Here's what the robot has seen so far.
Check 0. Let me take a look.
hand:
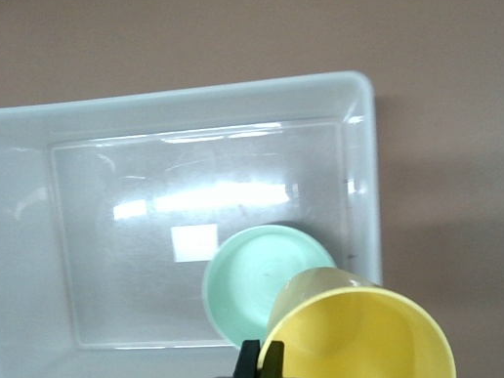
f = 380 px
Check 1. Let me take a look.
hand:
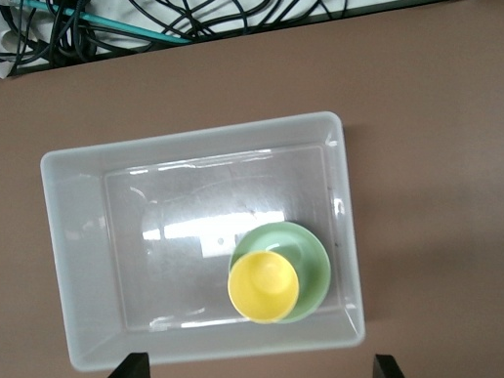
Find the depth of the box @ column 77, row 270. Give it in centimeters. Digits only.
43.7
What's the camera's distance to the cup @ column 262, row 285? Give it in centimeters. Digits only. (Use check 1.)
41.3
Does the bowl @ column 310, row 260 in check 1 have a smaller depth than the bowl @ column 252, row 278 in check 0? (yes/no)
no
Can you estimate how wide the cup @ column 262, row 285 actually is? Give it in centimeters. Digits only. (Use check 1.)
7.7
